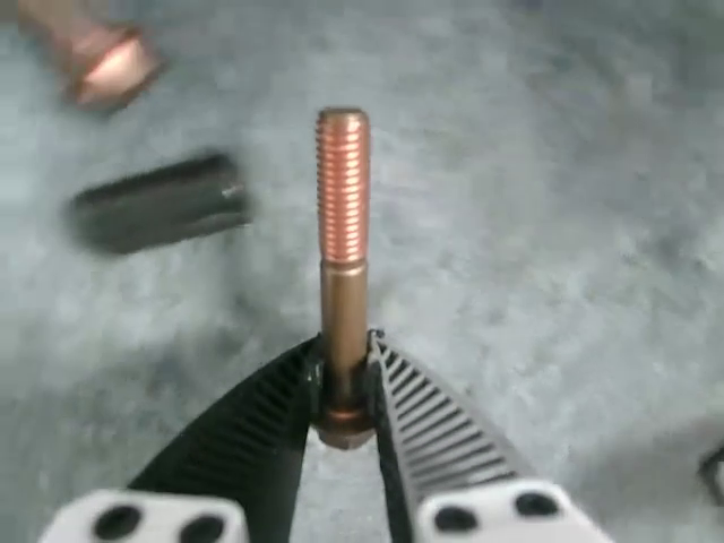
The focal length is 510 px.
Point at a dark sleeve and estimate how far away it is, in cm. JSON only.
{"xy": [157, 203], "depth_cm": 12.5}
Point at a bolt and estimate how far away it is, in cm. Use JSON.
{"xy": [342, 225], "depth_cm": 10.3}
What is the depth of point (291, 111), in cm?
12.1
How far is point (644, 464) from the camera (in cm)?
20.3
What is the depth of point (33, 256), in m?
0.129
